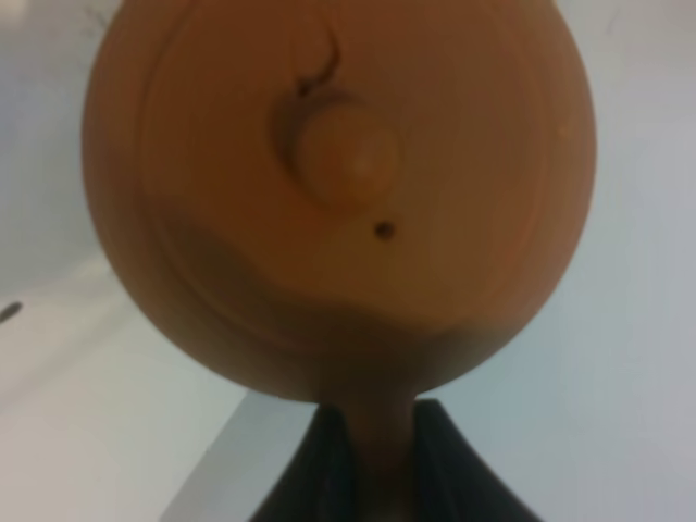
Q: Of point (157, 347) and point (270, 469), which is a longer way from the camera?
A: Point (270, 469) is the farther one.
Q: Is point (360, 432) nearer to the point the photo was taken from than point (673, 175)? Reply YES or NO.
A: YES
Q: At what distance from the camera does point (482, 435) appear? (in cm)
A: It's 38.8 cm away.
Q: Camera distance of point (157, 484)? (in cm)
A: Roughly 38.1 cm.
